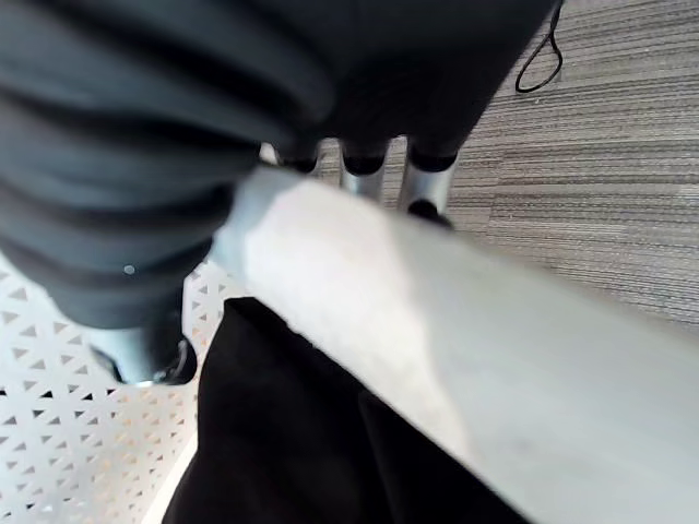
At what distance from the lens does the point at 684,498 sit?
0.150 ft

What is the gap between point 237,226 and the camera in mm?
96

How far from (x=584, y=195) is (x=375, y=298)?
60.7 centimetres

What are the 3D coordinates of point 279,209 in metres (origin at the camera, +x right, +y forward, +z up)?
(-0.016, 0.088, 0.018)

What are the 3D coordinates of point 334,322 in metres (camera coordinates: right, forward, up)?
(-0.001, 0.081, -0.012)

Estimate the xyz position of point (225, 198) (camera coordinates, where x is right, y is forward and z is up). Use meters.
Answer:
(-0.026, 0.073, 0.017)

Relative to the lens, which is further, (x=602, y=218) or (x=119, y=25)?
(x=602, y=218)

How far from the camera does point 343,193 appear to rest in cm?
8.2

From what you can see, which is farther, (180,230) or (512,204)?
(512,204)

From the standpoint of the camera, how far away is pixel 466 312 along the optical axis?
0.065 meters

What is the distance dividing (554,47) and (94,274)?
2.625 ft

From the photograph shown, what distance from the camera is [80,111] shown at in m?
0.039

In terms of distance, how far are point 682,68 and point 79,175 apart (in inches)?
30.85

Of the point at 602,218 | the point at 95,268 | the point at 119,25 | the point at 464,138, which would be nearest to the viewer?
the point at 119,25

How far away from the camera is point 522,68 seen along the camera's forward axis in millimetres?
614

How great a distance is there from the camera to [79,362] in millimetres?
384

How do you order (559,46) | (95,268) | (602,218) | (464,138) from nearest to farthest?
1. (95,268)
2. (464,138)
3. (602,218)
4. (559,46)

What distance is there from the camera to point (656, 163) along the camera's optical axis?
48.7 cm

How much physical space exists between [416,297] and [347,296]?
1.7 cm

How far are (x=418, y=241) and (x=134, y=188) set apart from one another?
5.4 centimetres

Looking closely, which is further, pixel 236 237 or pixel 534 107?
pixel 534 107

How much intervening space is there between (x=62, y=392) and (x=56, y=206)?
446 mm

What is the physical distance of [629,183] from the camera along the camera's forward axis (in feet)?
1.637
